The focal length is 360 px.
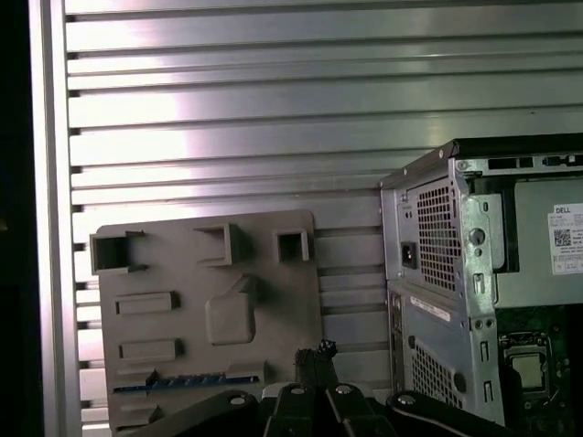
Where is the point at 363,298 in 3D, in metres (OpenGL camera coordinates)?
(0.074, -0.082, -0.370)

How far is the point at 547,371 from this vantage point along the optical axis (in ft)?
1.155

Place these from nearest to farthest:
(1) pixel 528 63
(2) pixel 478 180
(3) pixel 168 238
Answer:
1. (2) pixel 478 180
2. (3) pixel 168 238
3. (1) pixel 528 63

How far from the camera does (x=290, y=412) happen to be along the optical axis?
0.327 ft

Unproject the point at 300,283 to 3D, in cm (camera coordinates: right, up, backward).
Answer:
(0.9, -6.6, -36.3)

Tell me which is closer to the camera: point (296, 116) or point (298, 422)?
point (298, 422)

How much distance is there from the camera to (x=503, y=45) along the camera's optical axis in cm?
38.5

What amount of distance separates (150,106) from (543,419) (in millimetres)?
507

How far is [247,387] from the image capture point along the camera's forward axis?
0.359m

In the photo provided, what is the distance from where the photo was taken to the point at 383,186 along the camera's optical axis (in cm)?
35.5

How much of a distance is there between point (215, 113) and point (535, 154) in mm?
285

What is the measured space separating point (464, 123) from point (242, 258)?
270 mm

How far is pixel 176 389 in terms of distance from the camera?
1.149 ft

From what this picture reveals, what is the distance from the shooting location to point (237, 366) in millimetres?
351

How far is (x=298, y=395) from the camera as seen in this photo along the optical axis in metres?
0.111

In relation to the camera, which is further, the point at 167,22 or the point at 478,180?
the point at 167,22

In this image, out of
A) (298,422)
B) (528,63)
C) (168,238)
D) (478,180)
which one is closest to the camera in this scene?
(298,422)

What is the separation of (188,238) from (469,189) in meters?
0.259

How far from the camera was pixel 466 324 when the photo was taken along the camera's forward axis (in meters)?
0.204

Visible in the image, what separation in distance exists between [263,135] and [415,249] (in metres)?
0.187

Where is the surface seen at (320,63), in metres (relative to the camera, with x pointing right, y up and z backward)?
(0.031, 0.162, -0.379)

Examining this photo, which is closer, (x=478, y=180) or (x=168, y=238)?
(x=478, y=180)

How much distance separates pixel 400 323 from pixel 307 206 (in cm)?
14.3
